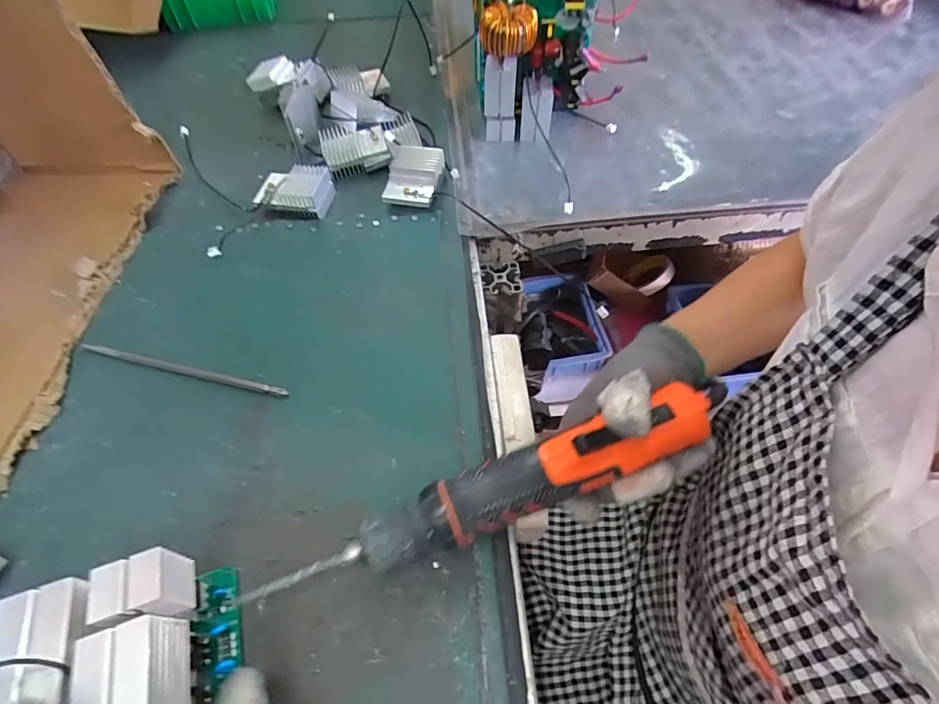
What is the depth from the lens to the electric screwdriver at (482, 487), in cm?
28.0
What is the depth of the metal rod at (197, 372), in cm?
36.9
